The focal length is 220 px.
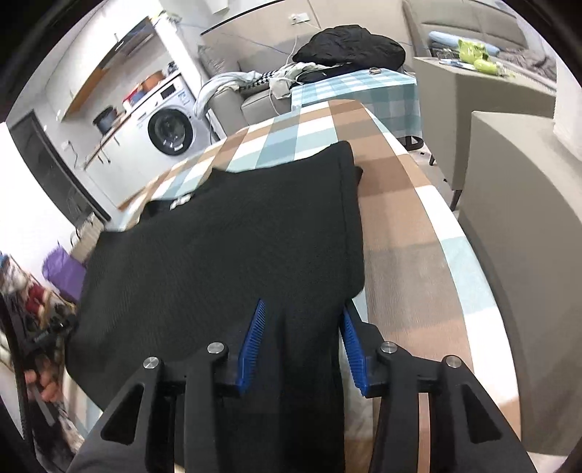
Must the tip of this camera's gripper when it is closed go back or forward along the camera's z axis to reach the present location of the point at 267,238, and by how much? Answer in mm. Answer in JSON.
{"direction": "forward", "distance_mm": 66}

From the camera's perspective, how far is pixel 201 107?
1307mm

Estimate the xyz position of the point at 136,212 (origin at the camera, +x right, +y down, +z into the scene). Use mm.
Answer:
(-435, -102, 468)

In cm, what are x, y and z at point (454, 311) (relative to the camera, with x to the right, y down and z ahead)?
(10.6, 4.2, 12.5)

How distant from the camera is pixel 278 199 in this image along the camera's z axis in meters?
0.225

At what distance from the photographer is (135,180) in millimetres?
2011

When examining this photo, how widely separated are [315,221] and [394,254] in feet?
0.233

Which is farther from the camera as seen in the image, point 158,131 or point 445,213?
point 158,131

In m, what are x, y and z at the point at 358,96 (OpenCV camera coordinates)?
(0.250, -0.674, 0.788)

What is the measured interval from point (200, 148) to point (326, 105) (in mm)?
1809

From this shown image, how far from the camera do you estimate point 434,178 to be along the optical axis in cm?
83.2

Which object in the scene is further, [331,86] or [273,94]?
[273,94]

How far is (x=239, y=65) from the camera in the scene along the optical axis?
155.4 centimetres

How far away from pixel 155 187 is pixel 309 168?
511 mm

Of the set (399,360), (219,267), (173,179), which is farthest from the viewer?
(173,179)

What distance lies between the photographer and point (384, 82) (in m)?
0.777

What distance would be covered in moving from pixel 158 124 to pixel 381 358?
92.73 inches

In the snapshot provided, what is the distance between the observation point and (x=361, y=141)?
0.944 ft

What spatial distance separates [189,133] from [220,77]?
1.988 feet

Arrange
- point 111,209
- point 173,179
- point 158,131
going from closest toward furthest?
point 173,179
point 158,131
point 111,209

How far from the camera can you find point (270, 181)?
0.252 metres

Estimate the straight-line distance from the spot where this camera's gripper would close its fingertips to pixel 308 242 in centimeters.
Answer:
6.3

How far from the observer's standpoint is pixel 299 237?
0.183 meters

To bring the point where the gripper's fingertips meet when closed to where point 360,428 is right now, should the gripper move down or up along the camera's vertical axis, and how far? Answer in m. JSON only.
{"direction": "down", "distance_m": 0.073}

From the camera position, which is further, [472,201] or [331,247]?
[472,201]

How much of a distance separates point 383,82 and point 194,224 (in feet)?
3.477

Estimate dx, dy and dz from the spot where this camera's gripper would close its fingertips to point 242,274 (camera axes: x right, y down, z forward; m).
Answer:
(-0.050, -0.017, 0.051)
